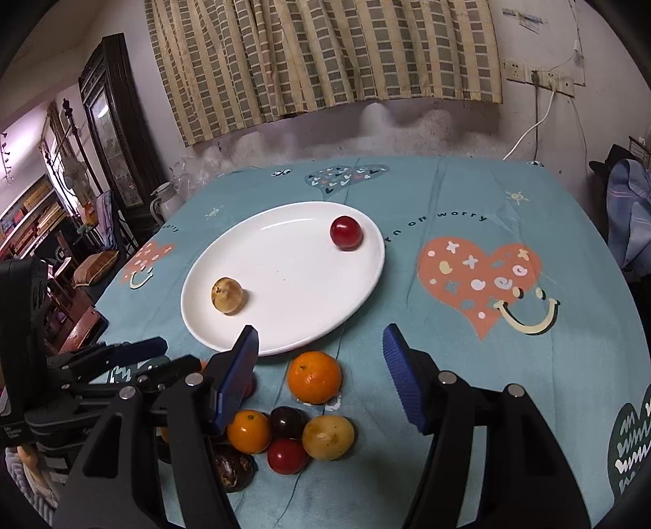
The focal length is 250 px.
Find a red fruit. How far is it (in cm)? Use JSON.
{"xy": [346, 234], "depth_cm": 29.3}
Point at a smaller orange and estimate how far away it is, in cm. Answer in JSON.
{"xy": [249, 432], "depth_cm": 15.1}
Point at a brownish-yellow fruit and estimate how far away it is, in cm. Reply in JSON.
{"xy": [227, 294], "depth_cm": 26.6}
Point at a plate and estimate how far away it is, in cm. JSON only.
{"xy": [304, 287], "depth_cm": 28.6}
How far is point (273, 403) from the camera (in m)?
0.192
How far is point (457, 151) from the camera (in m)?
0.821
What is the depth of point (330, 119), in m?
0.912
